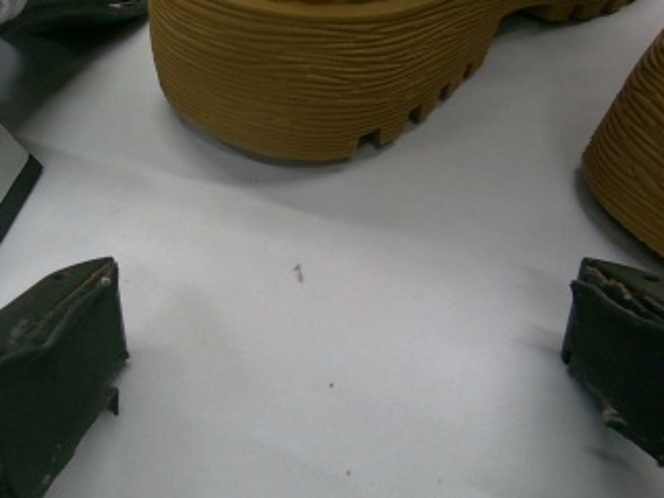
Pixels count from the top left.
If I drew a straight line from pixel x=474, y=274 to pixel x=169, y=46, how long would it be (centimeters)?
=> Approx. 9.7 centimeters
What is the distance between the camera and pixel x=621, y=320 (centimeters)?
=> Approx. 7.4 centimeters
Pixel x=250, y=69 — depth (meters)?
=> Approx. 0.105 meters
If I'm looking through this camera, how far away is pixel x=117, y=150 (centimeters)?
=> Approx. 13.3 centimeters
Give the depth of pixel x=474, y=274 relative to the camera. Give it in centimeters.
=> Approx. 11.2 centimeters
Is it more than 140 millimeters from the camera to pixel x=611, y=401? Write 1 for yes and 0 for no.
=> 0
